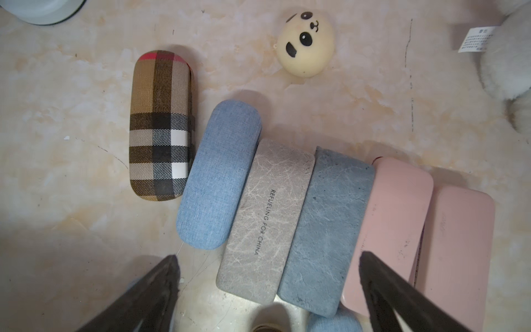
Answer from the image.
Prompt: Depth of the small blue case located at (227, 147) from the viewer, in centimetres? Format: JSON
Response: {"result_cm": 20.6}

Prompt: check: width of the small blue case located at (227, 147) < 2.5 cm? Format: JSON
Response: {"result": false}

